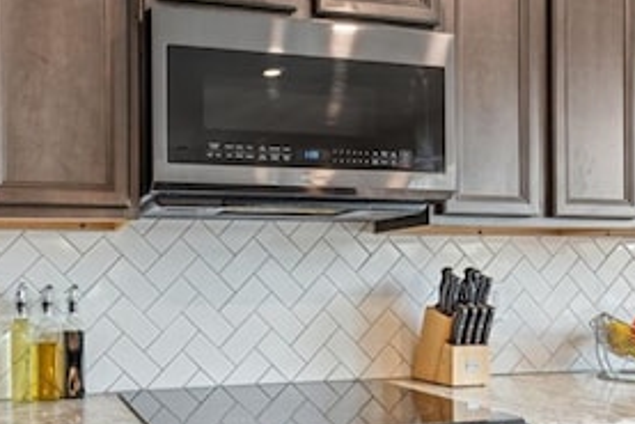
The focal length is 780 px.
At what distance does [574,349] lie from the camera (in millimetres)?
2858

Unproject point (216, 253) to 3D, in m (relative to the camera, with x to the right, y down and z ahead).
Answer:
(-0.31, 0.13, 2.34)

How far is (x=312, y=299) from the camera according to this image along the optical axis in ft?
8.10

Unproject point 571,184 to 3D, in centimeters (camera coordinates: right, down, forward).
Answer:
(73, -8, 248)

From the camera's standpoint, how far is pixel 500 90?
239cm

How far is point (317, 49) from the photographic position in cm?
199

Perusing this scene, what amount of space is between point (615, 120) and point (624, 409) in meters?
0.88

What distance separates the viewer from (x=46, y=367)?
6.71ft

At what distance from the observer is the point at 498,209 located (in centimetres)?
236

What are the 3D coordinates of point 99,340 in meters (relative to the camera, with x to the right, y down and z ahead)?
(-0.63, 0.37, 2.16)

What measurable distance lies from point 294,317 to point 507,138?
2.68 ft

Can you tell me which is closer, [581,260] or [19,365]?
[19,365]

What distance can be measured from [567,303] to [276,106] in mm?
1433

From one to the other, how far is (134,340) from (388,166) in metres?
0.87

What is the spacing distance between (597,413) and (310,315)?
0.83m

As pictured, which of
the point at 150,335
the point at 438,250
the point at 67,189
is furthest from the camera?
the point at 438,250

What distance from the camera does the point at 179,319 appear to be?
228cm

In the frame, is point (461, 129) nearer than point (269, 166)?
No

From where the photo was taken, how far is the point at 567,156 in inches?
97.4

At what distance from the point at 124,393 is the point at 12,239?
0.54 m

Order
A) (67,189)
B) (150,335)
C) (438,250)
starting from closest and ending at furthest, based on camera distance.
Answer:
(67,189)
(150,335)
(438,250)

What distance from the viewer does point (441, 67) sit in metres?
2.14
